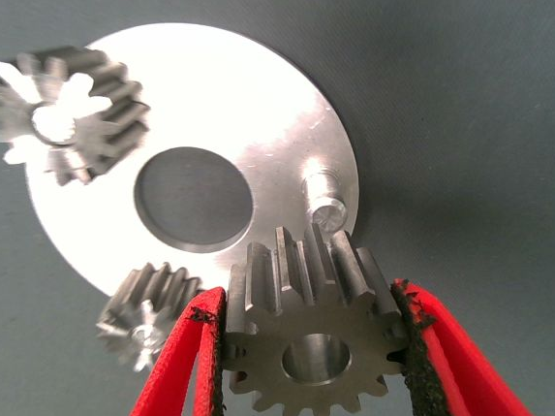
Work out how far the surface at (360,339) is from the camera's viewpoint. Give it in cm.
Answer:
8.2 centimetres.
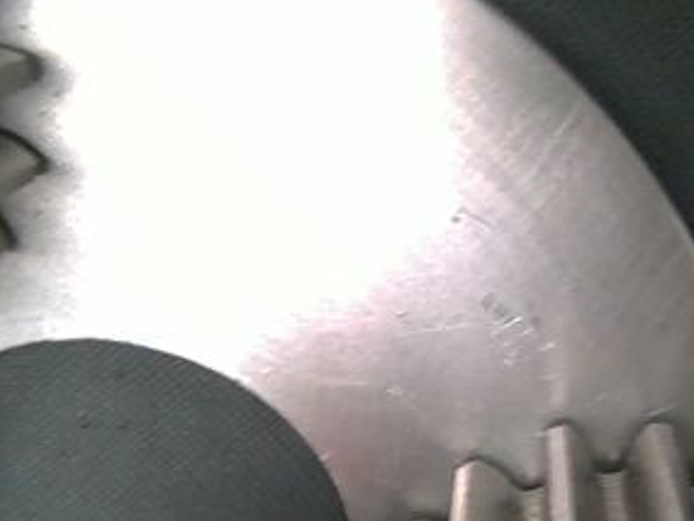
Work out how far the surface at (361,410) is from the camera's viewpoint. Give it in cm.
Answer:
9.6 centimetres.
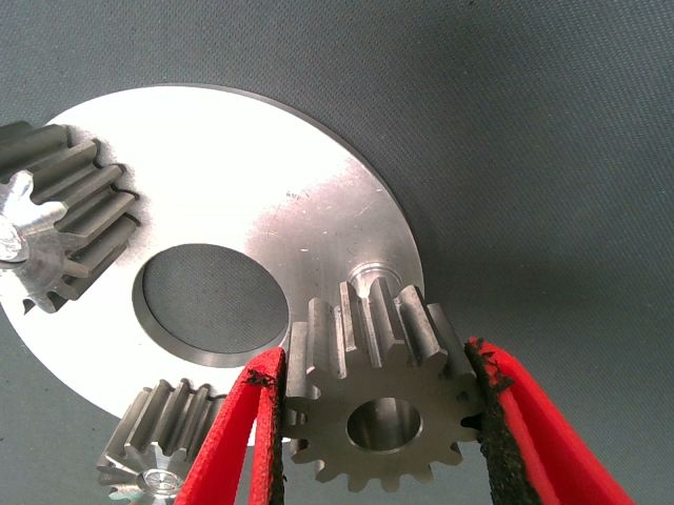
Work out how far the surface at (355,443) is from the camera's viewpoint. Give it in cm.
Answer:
8.5 centimetres.
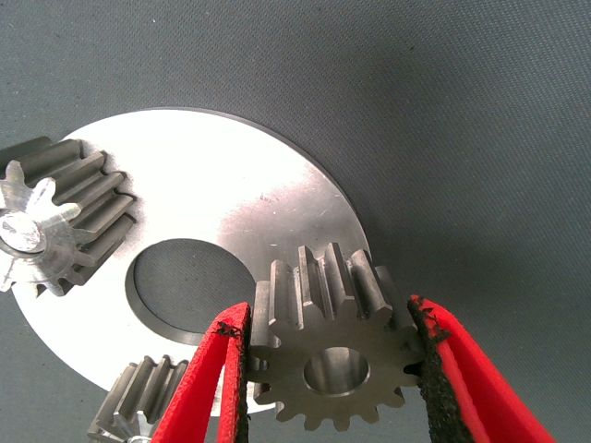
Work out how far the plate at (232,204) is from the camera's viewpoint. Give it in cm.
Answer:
12.0 centimetres.
